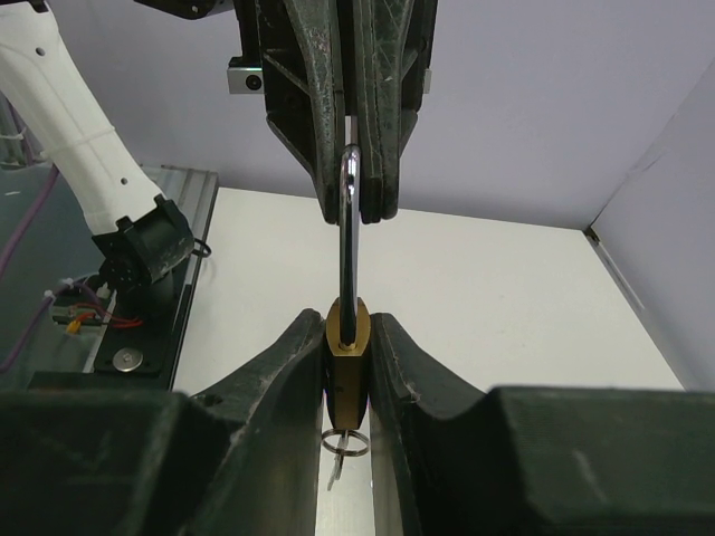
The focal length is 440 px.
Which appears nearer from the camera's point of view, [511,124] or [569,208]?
[511,124]

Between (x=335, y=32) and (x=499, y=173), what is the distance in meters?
0.749

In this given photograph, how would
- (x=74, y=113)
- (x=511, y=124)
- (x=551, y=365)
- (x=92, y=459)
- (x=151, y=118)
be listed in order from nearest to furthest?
1. (x=92, y=459)
2. (x=74, y=113)
3. (x=551, y=365)
4. (x=151, y=118)
5. (x=511, y=124)

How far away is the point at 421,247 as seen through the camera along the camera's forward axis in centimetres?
73.2

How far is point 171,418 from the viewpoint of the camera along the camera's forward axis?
3.2cm

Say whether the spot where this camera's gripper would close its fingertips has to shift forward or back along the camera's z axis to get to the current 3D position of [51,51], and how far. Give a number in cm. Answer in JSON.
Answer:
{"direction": "forward", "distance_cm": 21.6}

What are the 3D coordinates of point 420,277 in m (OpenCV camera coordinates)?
(0.102, 0.020, 0.680)

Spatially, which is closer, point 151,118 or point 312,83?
point 312,83

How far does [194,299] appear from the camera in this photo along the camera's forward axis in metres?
0.565

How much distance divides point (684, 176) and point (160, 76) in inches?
32.88

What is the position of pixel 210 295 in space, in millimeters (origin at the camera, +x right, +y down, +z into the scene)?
(-189, 41, 575)

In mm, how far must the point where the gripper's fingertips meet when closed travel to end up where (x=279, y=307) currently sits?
446

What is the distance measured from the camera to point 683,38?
0.648m

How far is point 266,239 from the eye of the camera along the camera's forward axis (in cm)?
66.9

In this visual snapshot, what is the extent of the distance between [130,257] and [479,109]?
564 mm

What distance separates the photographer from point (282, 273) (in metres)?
0.627

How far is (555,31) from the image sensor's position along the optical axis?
0.629 metres

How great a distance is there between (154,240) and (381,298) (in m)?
0.315

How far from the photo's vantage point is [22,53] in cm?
35.0

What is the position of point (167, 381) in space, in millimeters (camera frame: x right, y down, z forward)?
(-205, 127, 475)

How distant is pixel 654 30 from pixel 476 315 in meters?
0.492

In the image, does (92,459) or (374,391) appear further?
(374,391)

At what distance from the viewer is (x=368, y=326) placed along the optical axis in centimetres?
12.4

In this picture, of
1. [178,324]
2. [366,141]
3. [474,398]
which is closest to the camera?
[474,398]

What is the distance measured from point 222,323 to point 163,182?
0.303 meters

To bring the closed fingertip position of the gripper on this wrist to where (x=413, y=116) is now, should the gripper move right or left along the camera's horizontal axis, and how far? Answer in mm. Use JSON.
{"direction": "right", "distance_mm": 25}

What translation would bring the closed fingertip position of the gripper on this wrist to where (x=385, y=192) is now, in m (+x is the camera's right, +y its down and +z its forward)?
(0.010, -0.036, -0.041)
